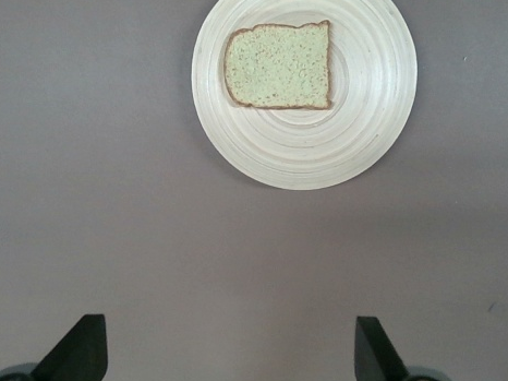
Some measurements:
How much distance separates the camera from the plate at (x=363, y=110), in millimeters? 586 mm.
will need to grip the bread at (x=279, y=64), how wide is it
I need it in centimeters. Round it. 14 cm.
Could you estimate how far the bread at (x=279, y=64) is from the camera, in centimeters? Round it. 57 cm.
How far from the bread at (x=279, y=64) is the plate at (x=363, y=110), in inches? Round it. 5 in.
